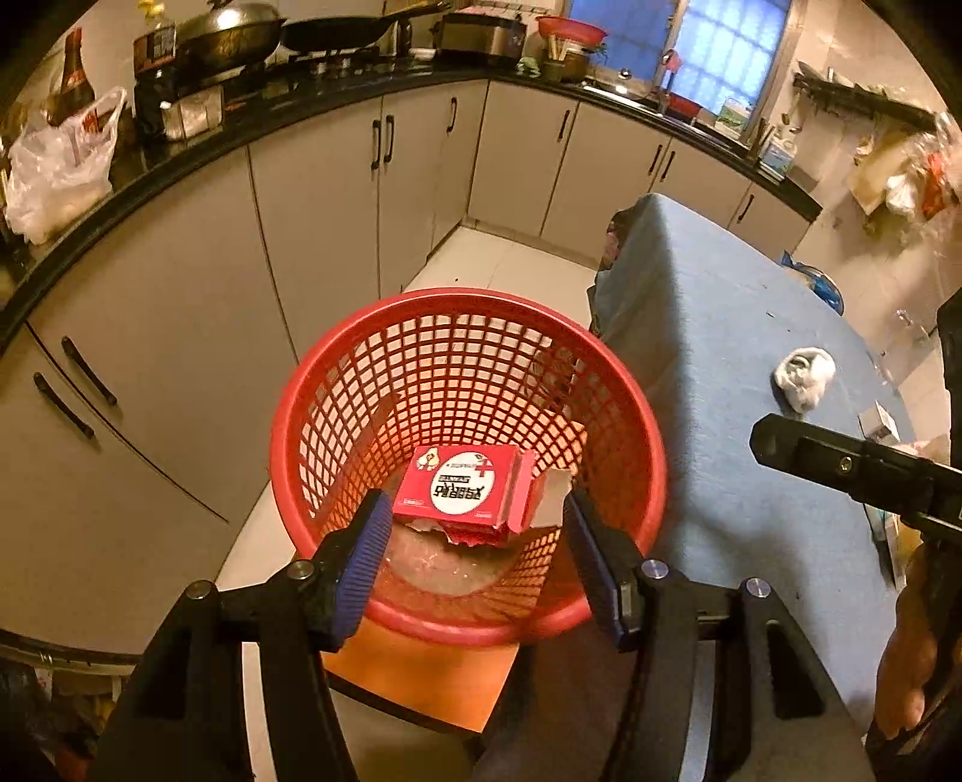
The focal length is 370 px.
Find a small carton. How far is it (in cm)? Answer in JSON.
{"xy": [475, 492], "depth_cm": 28.4}
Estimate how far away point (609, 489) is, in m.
0.22
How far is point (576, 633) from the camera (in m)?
0.22
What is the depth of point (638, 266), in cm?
44.5
